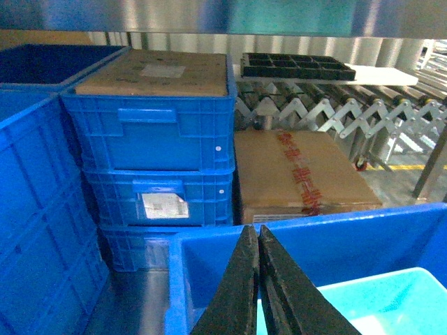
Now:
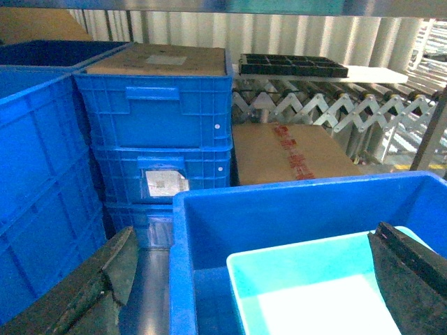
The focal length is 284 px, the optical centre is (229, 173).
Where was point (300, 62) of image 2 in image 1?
[305, 63]
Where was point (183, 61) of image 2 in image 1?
[181, 73]
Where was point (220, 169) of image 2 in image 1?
[221, 191]
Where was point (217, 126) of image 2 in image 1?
[218, 148]
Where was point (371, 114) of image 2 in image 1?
[379, 119]
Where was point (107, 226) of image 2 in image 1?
[102, 246]
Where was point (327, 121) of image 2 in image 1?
[332, 127]
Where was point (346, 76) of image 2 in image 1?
[353, 79]
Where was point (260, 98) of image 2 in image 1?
[263, 103]
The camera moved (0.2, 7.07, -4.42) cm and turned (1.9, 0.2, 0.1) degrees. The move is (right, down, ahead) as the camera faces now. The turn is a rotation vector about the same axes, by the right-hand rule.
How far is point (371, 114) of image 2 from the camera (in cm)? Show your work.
In image 1: (379, 119)
Lens distortion: small
Corrected for the turn = (379, 119) rotated by (-1.9, -0.2, -0.1) degrees = (377, 129)
Disparity in y = 129 - 114 = 15 px
Pixels from centre = 129 - 173 = -44 px
Depth = (focal length × move down - pixels from centre × move ahead) / disparity = (284 × 7.07 - (-44) × (-4.42)) / 15 = (2007.88 - 194.48) / 15 = 1813.4 / 15 = 120.9 cm
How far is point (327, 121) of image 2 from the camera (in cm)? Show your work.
In image 1: (332, 127)
Lens distortion: small
Corrected for the turn = (332, 127) rotated by (-1.9, -0.2, -0.1) degrees = (330, 136)
Disparity in y = 136 - 121 = 15 px
Pixels from centre = 136 - 173 = -37 px
Depth = (focal length × move down - pixels from centre × move ahead) / disparity = (284 × 7.07 - (-37) × (-4.42)) / 15 = (2007.88 - 163.54) / 15 = 1844.34 / 15 = 123.0 cm
